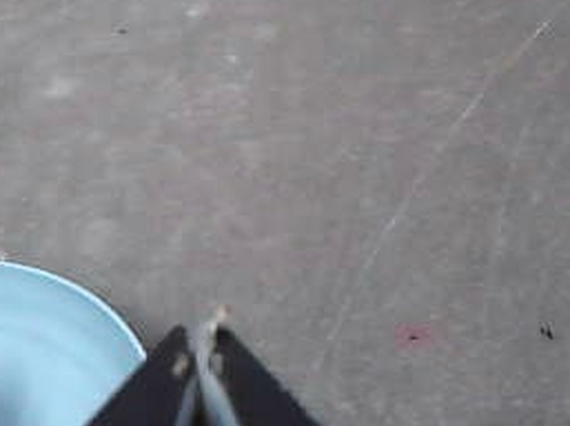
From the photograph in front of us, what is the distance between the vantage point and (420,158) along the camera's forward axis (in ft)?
1.22

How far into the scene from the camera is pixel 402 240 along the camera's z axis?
1.105 ft

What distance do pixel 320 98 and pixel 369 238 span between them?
3.83 inches

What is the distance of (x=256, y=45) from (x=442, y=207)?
160mm

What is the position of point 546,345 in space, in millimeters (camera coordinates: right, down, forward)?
(73, 37, 290)

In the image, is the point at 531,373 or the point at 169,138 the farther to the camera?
the point at 169,138

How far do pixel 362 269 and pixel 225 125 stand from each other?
0.12 meters

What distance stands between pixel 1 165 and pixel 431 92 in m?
0.18

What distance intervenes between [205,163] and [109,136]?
5.5cm

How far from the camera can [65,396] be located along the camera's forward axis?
0.985ft

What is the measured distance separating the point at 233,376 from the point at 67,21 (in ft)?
1.48

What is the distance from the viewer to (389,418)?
0.915ft

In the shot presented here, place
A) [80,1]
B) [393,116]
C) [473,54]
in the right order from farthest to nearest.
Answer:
[80,1] → [473,54] → [393,116]

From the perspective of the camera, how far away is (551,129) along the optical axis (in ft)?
1.22

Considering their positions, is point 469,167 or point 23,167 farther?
point 23,167

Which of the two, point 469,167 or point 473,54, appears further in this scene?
point 473,54

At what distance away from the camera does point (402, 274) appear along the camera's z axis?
1.063 ft

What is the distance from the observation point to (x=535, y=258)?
319mm

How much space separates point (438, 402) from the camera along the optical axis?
280mm

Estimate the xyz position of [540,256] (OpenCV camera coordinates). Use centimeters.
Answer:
(7.8, 1.3, 31.9)

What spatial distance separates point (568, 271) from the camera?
311mm

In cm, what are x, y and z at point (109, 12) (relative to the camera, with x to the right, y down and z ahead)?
(-9.5, -10.9, 53.1)

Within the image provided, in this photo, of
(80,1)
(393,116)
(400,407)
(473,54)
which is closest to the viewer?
(400,407)
